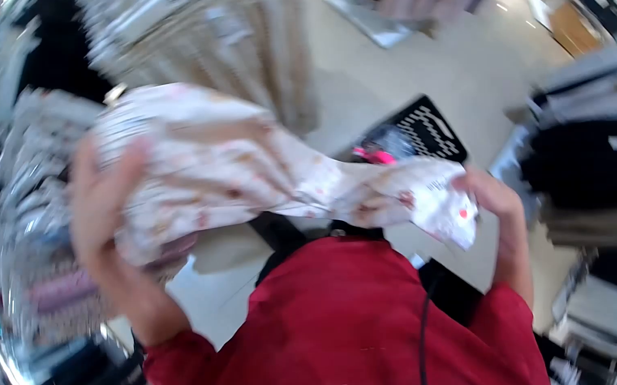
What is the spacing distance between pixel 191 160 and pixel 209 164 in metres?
0.054

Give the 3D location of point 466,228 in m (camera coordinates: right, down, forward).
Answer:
(0.201, 0.048, 0.270)

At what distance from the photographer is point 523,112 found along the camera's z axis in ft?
4.479

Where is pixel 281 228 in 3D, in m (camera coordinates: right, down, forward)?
(-0.155, 0.205, 1.423)

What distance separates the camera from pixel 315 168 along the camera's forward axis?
1.806ft

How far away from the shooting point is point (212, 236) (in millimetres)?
1306

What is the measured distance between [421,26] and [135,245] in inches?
77.30

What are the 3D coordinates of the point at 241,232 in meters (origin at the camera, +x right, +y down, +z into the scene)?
(-0.384, 0.227, 1.372)

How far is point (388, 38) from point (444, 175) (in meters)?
1.491

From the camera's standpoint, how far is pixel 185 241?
43.96 inches

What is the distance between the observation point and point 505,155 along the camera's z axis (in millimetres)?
1401

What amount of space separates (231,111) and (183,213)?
126 mm

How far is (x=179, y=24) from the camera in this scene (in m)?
0.250

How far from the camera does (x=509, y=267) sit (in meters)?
0.269

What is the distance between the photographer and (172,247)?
992 mm

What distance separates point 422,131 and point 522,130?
1.121 meters

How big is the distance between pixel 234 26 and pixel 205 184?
0.816 ft

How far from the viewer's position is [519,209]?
0.823ft
